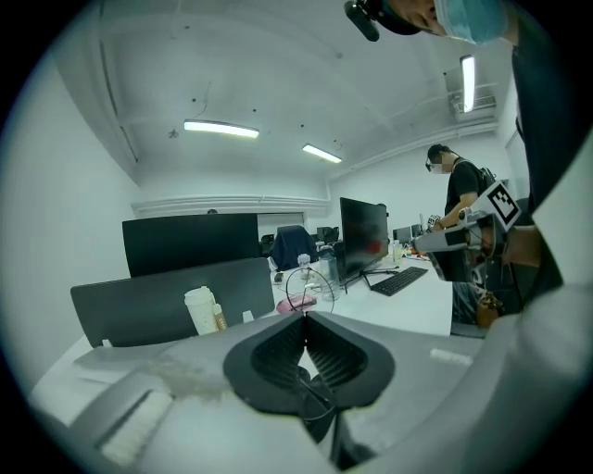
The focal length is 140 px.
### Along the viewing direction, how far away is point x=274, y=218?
379.3cm or so.

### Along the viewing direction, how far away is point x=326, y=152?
270.7cm or so.

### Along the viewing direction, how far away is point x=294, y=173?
370.9cm or so.

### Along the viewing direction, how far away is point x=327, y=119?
229.8cm or so.

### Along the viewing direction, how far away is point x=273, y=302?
55.5cm or so.

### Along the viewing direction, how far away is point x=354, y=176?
355.7cm or so.

